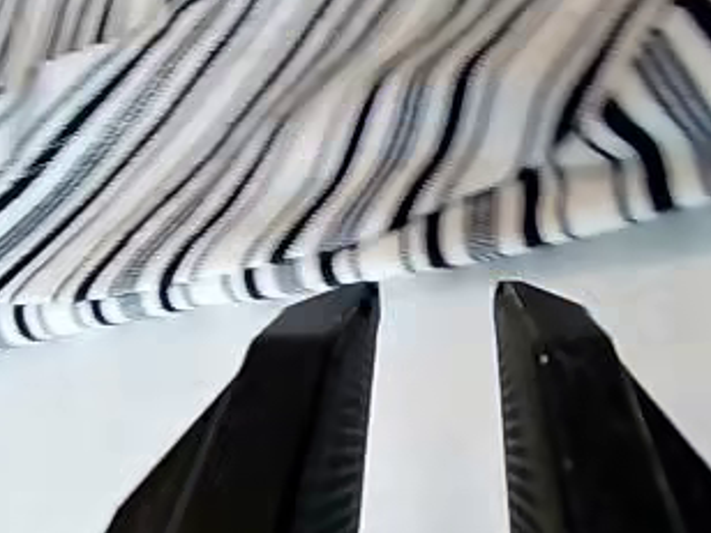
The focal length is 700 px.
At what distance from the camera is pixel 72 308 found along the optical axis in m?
0.18

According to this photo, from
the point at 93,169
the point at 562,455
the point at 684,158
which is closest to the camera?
the point at 562,455

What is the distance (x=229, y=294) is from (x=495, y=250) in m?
0.06

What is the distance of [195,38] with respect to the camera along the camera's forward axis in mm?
197

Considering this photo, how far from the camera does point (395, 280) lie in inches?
5.77

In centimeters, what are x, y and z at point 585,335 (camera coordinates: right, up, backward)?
(2.4, -0.7, -7.1)

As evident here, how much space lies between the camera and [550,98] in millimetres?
133

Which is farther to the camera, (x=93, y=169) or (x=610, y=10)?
(x=93, y=169)

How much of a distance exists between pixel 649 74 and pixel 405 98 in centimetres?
5.2

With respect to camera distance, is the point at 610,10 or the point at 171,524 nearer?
the point at 171,524

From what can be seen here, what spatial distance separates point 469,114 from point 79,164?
10.7 centimetres

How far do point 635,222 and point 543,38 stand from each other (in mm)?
45

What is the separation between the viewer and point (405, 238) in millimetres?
140

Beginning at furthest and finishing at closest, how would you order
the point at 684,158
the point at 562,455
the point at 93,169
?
1. the point at 93,169
2. the point at 684,158
3. the point at 562,455

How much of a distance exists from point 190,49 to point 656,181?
0.13m

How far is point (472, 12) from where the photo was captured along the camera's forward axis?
15.8cm

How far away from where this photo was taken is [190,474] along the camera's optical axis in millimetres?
64

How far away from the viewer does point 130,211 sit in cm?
18.4

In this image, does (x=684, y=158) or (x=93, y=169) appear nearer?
(x=684, y=158)

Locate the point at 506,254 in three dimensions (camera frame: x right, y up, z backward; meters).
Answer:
(0.029, 0.002, -0.132)

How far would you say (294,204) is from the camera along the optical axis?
6.28 inches

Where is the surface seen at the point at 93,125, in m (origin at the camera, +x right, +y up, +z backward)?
(-0.067, 0.037, -0.196)

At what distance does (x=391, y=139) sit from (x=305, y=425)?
0.10 m
